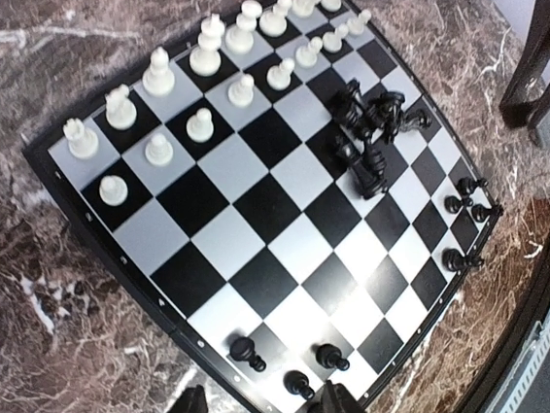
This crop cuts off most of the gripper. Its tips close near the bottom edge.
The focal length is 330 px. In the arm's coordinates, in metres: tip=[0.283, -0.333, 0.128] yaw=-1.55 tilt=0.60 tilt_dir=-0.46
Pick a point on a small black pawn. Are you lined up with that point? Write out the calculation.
Small black pawn: pixel (454, 260)
Going straight down, the gripper lands at: (212, 335)
Gap right in the picture ≈ 0.184 m
Gap up in the picture ≈ 0.037 m
Picture right, in the arm's axes = (cos(yaw), sin(yaw)) = (cos(-1.55), sin(-1.55)) = (0.021, -1.000)
Picture up, in the arm's axes = (-sin(yaw), cos(yaw)) = (1.000, 0.021)
Move = gap right × picture right + gap up × picture up = 0.184 × (0.021, -1.000) + 0.037 × (1.000, 0.021) = (0.041, -0.183) m
New position = tip + move = (0.283, -0.333) + (0.041, -0.183) = (0.324, -0.516) m
Distance to move = √(0.041² + (-0.183)²) = 0.188 m
Lined up (within 0.02 m)? 0.188 ≥ 0.02, so no
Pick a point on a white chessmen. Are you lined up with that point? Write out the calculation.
White chessmen: pixel (83, 139)
Going straight down, the gripper lands at: (212, 335)
Gap right in the picture ≈ -0.076 m
Gap up in the picture ≈ 0.109 m
Picture right, in the arm's axes = (cos(yaw), sin(yaw)) = (cos(-1.55), sin(-1.55)) = (0.021, -1.000)
Picture up, in the arm's axes = (-sin(yaw), cos(yaw)) = (1.000, 0.021)
Move = gap right × picture right + gap up × picture up = -0.076 × (0.021, -1.000) + 0.109 × (1.000, 0.021) = (0.107, 0.078) m
New position = tip + move = (0.283, -0.333) + (0.107, 0.078) = (0.390, -0.255) m
Distance to move = √(0.107² + 0.078²) = 0.132 m
Lined up (within 0.02 m)? 0.132 ≥ 0.02, so no
